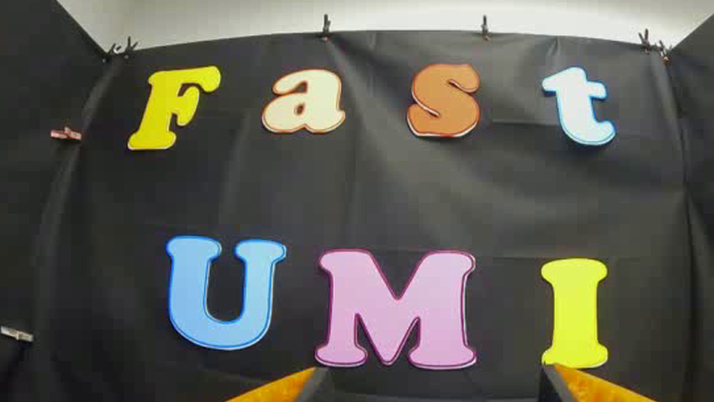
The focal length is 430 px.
(1) Tell me which of pixel 559,87 and pixel 498,389 is more distant from the lens.
Solution: Pixel 559,87 is the farther one.
(2) depth from camera for pixel 436,287
(in millimetres)
Solution: 942 mm.
(3) Depth check: is pixel 477,298 in front of pixel 200,54 from the camera's point of view? (yes/no)
Solution: yes
(4) Report the point-to-point distance between pixel 559,87 and pixel 436,287. (in millimetres)
Solution: Estimated: 741 mm.
(5) How far off is pixel 401,69 from whoever took this picture, in millimetres?
Solution: Estimated at 1226 mm.
(6) how far away is pixel 515,70 from the camera in this shot
(in millimetres)
Solution: About 1162 mm.
